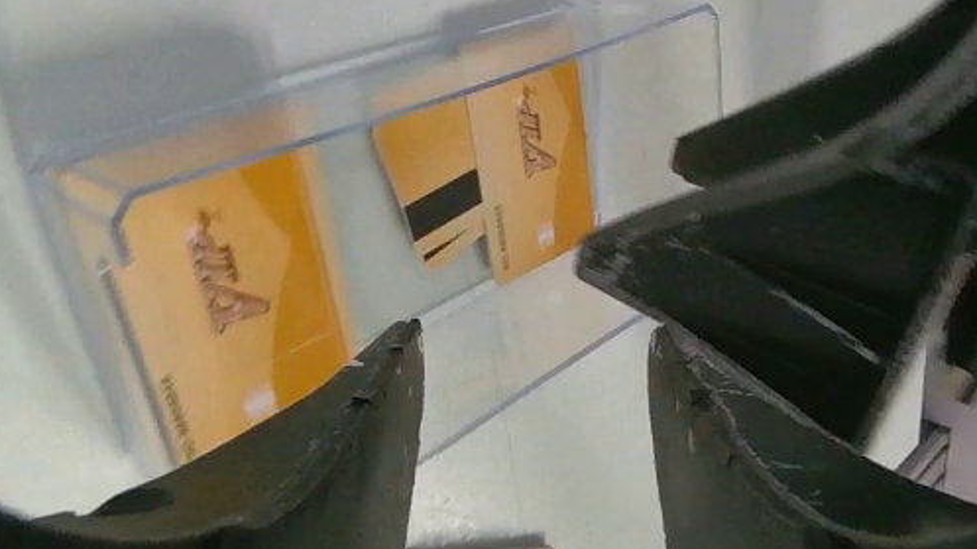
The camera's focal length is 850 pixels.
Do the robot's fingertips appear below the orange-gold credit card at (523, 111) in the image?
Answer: yes
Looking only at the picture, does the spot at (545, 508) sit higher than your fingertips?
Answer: no
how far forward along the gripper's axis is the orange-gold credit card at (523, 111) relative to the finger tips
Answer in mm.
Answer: 145 mm
